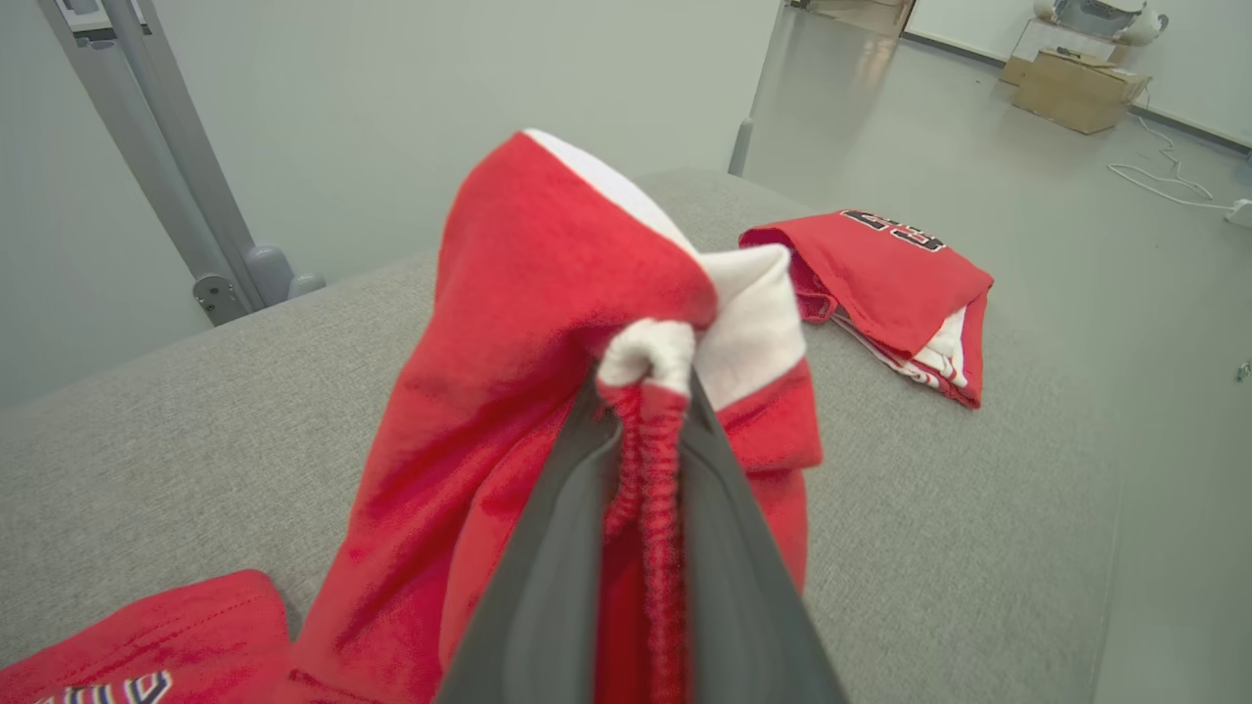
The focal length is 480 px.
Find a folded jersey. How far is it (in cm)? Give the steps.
Pixel: (880, 274)
Endpoints: (769, 223), (982, 341)
Size in pixels = sqrt((982 - 769)^2 + (341 - 223)^2) = 244 px
Physical size ≈ 19.2 cm
Distance = focal length * physical size / size in pixels = 480 * 19.2 / 244 = 37.8 cm
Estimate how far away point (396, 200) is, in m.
0.637
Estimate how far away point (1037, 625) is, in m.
0.231
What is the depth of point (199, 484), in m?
0.216
